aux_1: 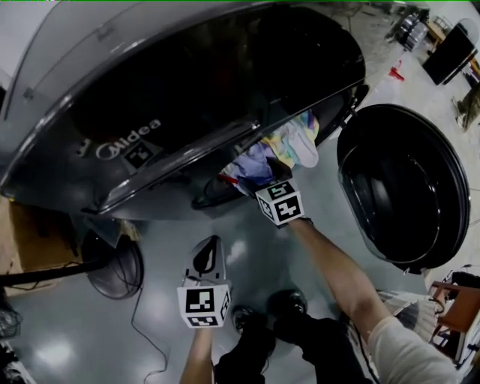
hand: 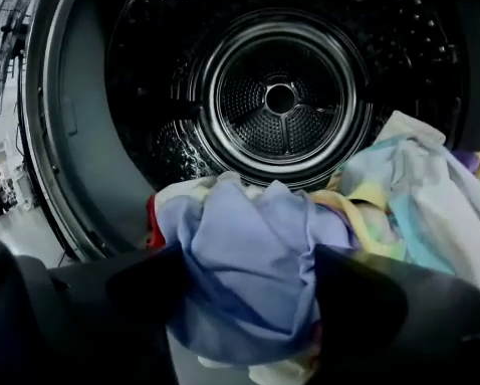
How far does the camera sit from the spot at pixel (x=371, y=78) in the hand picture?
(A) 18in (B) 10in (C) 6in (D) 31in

(B) 10in

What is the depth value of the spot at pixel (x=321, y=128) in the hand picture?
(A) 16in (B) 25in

(A) 16in

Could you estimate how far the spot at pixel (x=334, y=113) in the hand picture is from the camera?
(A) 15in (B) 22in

(A) 15in

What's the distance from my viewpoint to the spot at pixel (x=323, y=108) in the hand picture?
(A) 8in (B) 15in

(B) 15in

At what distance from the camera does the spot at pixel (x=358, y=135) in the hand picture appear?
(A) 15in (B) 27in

(A) 15in

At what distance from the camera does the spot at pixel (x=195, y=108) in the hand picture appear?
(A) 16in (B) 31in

(A) 16in

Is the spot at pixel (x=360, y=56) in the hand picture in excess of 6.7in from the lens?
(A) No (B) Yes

(B) Yes

